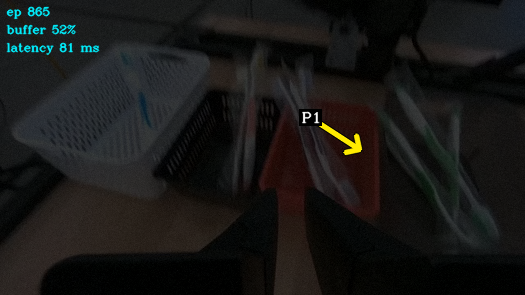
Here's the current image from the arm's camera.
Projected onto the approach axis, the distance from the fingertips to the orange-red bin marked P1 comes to 23 cm.
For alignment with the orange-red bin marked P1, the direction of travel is right.
